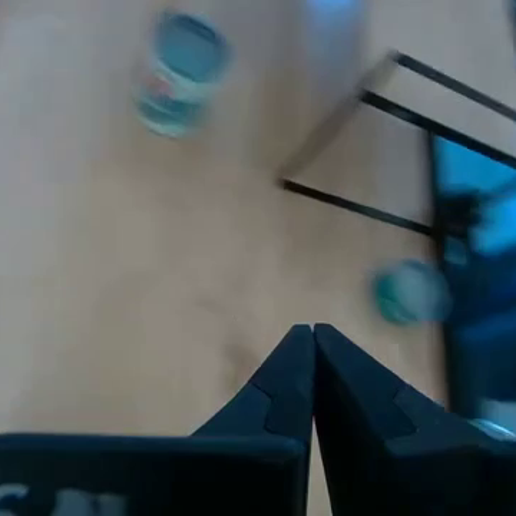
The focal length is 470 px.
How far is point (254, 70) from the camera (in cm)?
51.1
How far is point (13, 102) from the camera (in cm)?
37.7
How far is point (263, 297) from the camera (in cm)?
41.8
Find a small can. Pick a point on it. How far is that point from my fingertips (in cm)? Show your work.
Where the fingertips would meet: at (308, 344), depth ≈ 11.0 cm
Small can: at (189, 59), depth ≈ 37.3 cm
Forward = object depth − fingertip depth = 37.3 − 11.0 = 26.3 cm
Right of the fingertips ≈ -7.1 cm
Down from the fingertips ≈ -18.3 cm
Distance = √(forward² + right² + down²) = √(26.3² + (-7.1)² + (-18.3)²) = 32.8 cm
